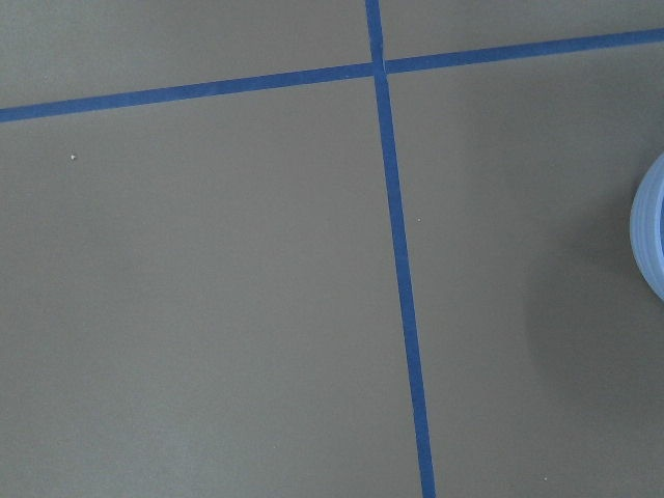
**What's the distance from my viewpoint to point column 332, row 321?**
The camera is 0.360 m from point column 332, row 321.

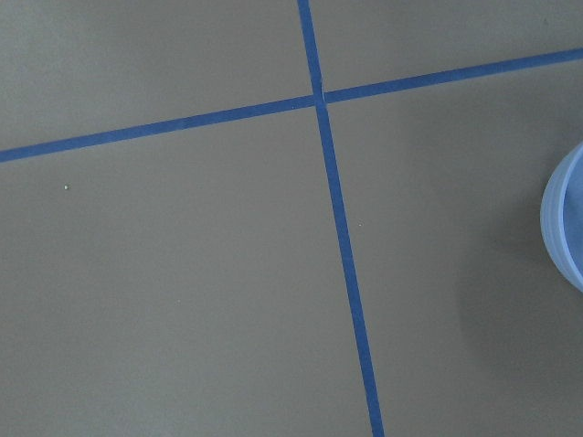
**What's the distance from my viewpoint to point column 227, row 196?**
The camera is 0.371 m from point column 227, row 196.

